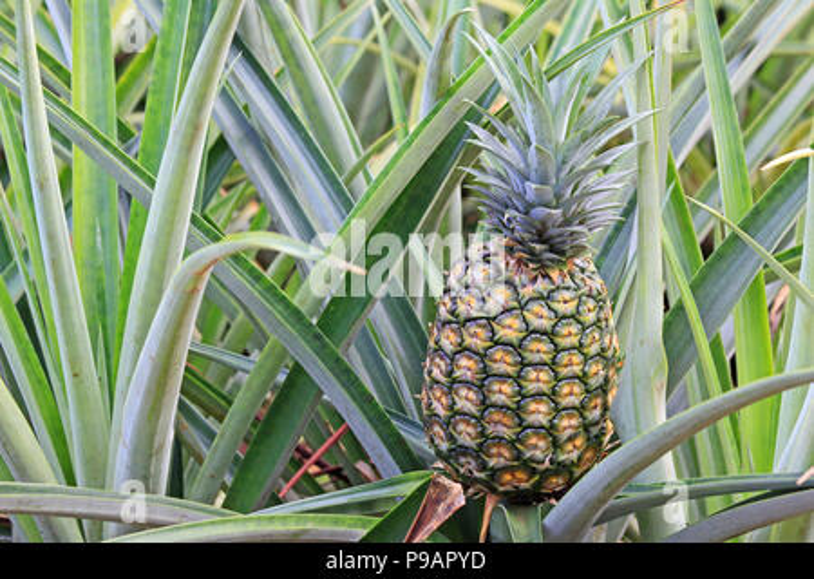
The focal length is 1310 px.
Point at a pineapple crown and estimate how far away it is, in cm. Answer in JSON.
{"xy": [548, 158], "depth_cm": 89.4}
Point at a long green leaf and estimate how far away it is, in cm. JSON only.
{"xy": [263, 529], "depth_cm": 85.4}
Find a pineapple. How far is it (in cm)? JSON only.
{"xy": [530, 295], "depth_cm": 90.8}
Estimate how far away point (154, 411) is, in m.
0.899
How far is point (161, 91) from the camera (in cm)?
100.8
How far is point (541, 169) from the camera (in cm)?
90.0
